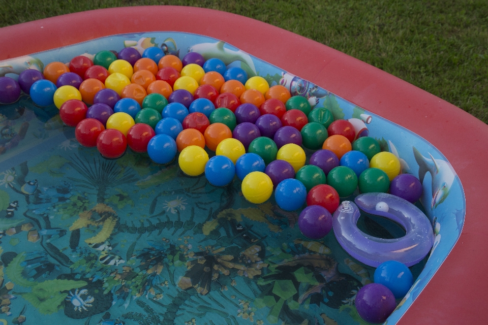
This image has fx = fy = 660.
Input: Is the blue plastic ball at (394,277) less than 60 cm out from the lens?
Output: no
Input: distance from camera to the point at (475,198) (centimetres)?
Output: 130 cm
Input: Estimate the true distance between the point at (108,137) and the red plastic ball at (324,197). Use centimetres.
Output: 50 cm
